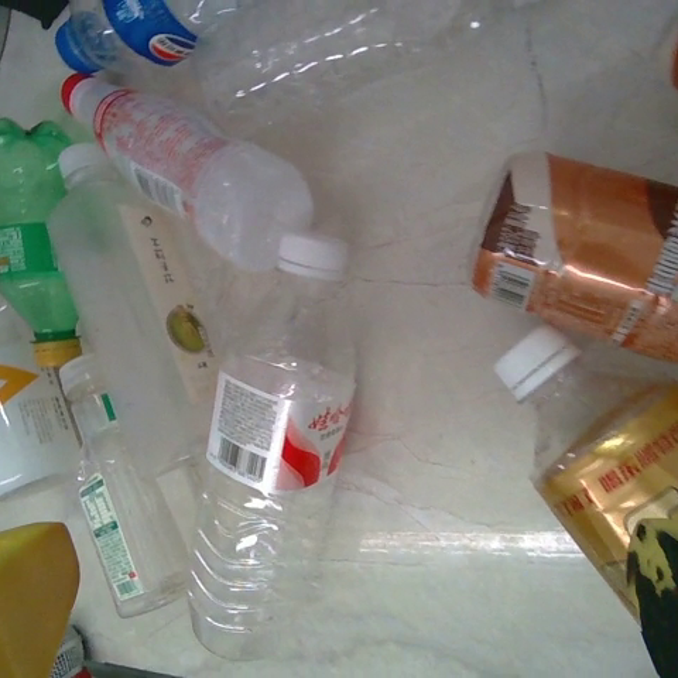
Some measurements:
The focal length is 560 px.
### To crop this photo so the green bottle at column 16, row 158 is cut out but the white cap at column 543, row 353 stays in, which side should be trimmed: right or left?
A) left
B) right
A

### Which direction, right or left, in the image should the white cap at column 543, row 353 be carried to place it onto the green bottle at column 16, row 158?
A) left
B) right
A

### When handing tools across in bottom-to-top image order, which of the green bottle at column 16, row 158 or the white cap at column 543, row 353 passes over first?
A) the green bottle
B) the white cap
B

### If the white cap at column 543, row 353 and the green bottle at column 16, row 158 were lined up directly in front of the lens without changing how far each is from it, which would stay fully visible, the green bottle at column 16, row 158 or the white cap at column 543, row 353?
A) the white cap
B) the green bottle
A

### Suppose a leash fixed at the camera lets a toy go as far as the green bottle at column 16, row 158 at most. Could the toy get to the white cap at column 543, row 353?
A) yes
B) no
A

